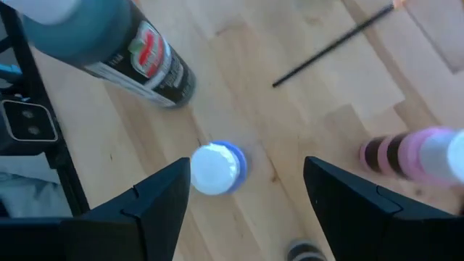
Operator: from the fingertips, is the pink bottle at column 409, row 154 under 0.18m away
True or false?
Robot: true
